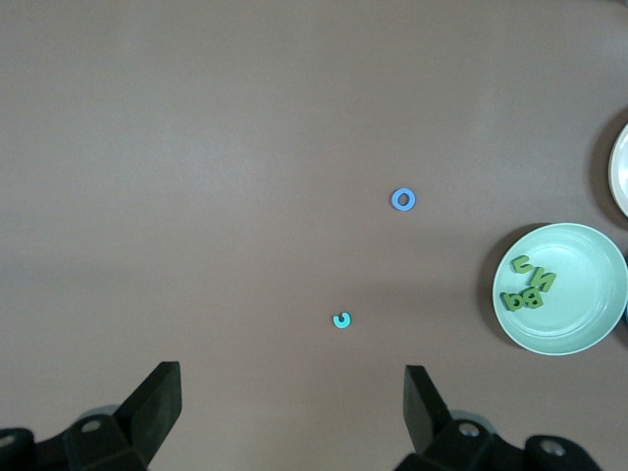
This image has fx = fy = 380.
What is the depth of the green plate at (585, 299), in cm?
57.0
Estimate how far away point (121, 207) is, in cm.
56.9
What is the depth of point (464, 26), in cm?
53.5
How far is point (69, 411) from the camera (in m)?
0.605
